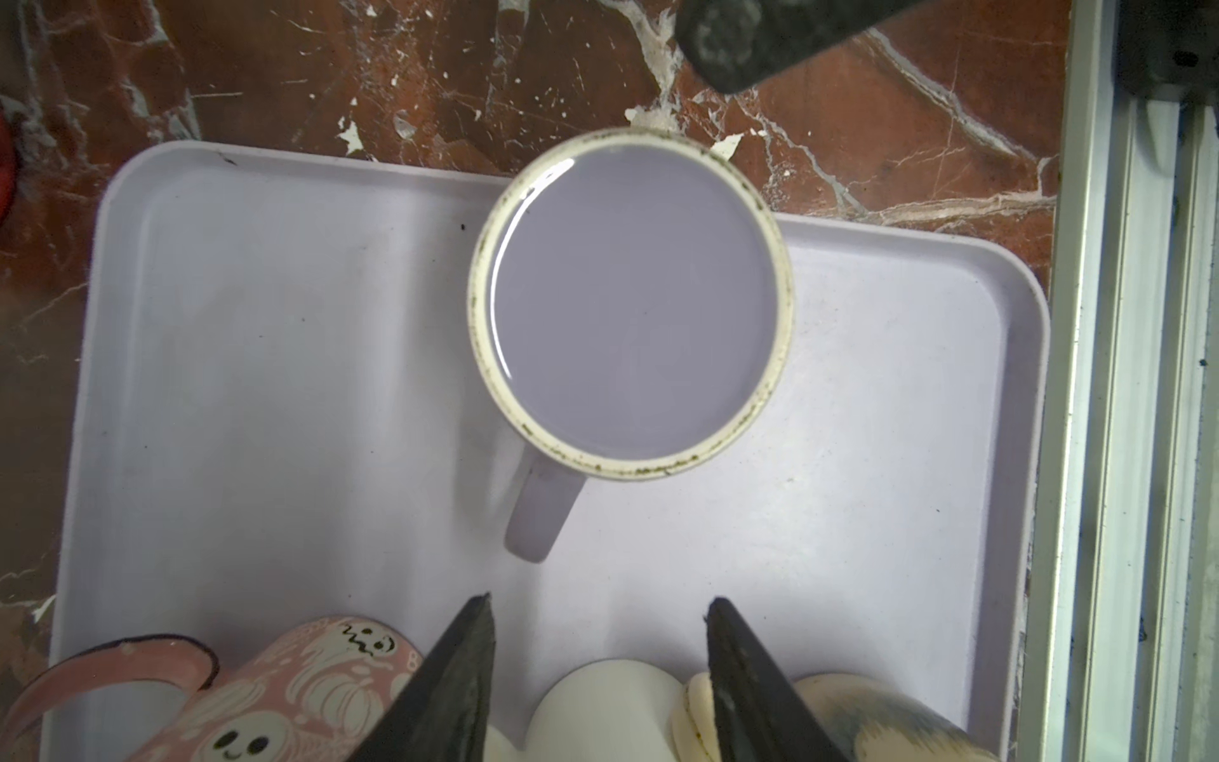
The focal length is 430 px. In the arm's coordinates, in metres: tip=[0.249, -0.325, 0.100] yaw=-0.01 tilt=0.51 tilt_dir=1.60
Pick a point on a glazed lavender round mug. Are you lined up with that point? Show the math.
Glazed lavender round mug: at (628, 305)
Spot straight below the gripper: (606, 516)
Offset right in the image ~ 0.006 m
Offset up in the image ~ 0.067 m
Image right, in the arm's axes = (cos(yaw), sin(yaw)) = (cos(-0.01), sin(-0.01)) = (1.000, -0.010)
Image up, in the arm's axes = (-sin(yaw), cos(yaw)) = (0.010, 1.000)
Move = offset right * image right + offset up * image up = 0.006 * (1.000, -0.010) + 0.067 * (0.010, 1.000) = (0.007, 0.067) m
Goal = tip + move = (0.249, -0.325) + (0.007, 0.067) = (0.256, -0.258) m
Distance to move = sqrt(0.007**2 + 0.067**2) = 0.067 m
Lined up (within 0.02 m)? 0.067 >= 0.02, so no
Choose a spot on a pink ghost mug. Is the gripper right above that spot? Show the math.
Pink ghost mug: at (298, 707)
Spot straight below the gripper: (606, 516)
Offset right in the image ~ -0.096 m
Offset up in the image ~ -0.043 m
Image right, in the arm's axes = (cos(yaw), sin(yaw)) = (cos(-0.01), sin(-0.01)) = (1.000, -0.010)
Image up, in the arm's axes = (-sin(yaw), cos(yaw)) = (0.010, 1.000)
Move = offset right * image right + offset up * image up = -0.096 * (1.000, -0.010) + (-0.043) * (0.010, 1.000) = (-0.096, -0.042) m
Goal = tip + move = (0.249, -0.325) + (-0.096, -0.042) = (0.153, -0.367) m
Distance to move = sqrt((-0.096)**2 + (-0.042)**2) = 0.105 m
Lined up (within 0.02 m)? 0.105 >= 0.02, so no
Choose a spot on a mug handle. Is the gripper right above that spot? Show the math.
Mug handle: at (175, 660)
Spot straight below the gripper: (606, 516)
Offset right in the image ~ -0.168 m
Offset up in the image ~ -0.048 m
Image right, in the arm's axes = (cos(yaw), sin(yaw)) = (cos(-0.01), sin(-0.01)) = (1.000, -0.010)
Image up, in the arm's axes = (-sin(yaw), cos(yaw)) = (0.010, 1.000)
Move = offset right * image right + offset up * image up = -0.168 * (1.000, -0.010) + (-0.048) * (0.010, 1.000) = (-0.168, -0.046) m
Goal = tip + move = (0.249, -0.325) + (-0.168, -0.046) = (0.081, -0.371) m
Distance to move = sqrt((-0.168)**2 + (-0.046)**2) = 0.174 m
Lined up (within 0.02 m)? 0.174 >= 0.02, so no
